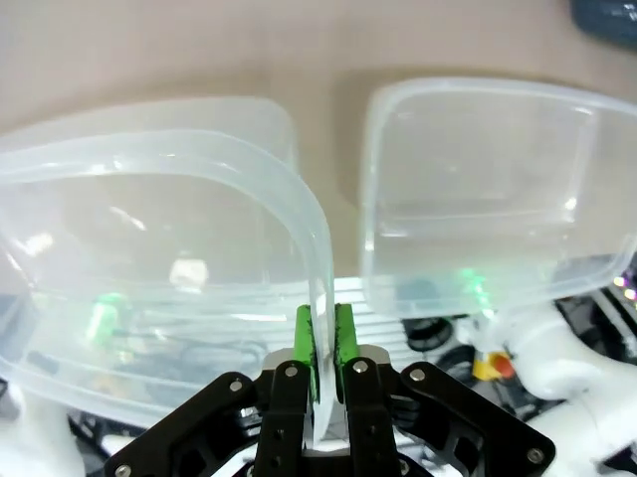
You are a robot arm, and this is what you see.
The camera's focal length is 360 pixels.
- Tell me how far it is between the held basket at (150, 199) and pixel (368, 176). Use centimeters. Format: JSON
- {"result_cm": 21.8}
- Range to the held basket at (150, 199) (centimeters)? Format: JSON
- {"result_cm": 33.4}
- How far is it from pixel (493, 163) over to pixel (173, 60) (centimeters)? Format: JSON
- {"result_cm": 33.1}
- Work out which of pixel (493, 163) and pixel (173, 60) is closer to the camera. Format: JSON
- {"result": "pixel (173, 60)"}
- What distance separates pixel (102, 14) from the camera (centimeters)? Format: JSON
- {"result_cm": 23.4}
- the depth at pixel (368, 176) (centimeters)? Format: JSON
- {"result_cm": 34.4}
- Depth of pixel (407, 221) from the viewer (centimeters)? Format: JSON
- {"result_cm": 38.1}
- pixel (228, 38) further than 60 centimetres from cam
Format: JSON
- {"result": false}
